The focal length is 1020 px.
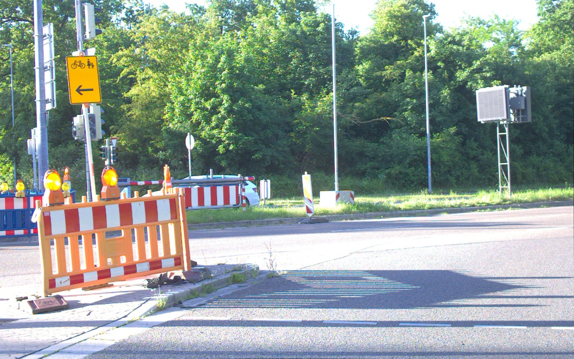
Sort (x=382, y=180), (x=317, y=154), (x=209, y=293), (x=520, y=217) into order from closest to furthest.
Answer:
(x=209, y=293)
(x=520, y=217)
(x=382, y=180)
(x=317, y=154)

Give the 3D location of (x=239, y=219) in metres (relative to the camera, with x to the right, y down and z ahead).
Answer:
(-1.16, 1.11, 26.23)

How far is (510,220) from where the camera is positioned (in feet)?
86.8

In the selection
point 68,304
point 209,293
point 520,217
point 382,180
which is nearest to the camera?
point 68,304

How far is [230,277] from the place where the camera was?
12.8 meters

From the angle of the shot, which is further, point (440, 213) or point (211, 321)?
point (440, 213)

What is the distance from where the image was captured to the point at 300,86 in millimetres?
69840

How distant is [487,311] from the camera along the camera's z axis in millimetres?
10638

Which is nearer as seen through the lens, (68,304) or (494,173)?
(68,304)

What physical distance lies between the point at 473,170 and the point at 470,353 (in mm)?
54761

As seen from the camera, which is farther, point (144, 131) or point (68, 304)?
point (144, 131)

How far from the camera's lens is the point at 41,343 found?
8.74 m

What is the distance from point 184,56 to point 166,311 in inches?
2099

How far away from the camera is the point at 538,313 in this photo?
34.4ft

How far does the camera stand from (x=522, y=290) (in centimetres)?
1234

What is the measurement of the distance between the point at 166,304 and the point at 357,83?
179ft

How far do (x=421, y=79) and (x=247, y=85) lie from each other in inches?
514

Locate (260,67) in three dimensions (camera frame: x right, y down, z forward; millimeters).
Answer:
(-1325, -5823, 55523)

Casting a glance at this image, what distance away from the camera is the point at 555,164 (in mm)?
65724

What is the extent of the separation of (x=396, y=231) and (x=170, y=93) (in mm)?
39112

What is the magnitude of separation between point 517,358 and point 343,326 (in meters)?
2.03

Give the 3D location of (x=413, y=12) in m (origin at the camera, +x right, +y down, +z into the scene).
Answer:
(8.46, -10.66, 67.42)

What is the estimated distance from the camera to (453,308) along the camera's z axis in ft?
35.8
